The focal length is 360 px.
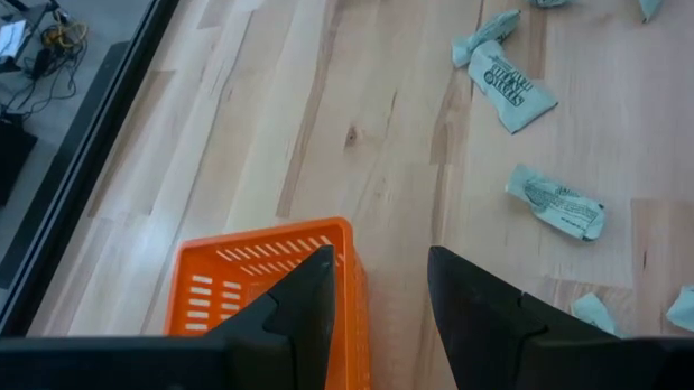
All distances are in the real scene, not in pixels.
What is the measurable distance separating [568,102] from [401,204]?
0.120 m

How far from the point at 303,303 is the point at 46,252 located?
0.384 m

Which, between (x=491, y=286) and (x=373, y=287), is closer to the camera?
(x=491, y=286)

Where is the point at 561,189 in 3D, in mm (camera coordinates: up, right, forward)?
(3, 119, 199)

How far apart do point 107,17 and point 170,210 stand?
2.682 metres

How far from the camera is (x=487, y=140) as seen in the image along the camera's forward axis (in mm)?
231

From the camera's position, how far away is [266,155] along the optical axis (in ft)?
0.972

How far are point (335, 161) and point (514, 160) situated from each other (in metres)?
0.120

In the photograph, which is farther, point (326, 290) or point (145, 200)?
point (145, 200)

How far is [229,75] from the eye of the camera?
1.154ft

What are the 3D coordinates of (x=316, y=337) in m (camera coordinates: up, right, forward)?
(-0.030, -0.006, 0.075)

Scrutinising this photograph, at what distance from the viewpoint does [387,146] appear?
0.257 metres

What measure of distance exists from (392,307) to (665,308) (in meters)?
0.132

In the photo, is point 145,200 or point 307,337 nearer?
point 307,337

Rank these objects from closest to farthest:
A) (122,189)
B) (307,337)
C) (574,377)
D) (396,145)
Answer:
(574,377) < (307,337) < (396,145) < (122,189)

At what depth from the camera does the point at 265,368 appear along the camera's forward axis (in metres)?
0.045

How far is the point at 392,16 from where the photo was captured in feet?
0.990

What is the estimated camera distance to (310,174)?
0.273 m

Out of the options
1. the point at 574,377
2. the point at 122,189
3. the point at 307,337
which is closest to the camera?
the point at 574,377

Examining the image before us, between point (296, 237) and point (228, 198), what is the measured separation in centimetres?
12.0

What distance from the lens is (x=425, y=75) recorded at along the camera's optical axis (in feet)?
0.878

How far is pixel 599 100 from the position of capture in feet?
0.704

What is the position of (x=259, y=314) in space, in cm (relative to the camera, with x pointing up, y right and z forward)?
(-2.1, -1.6, 6.5)
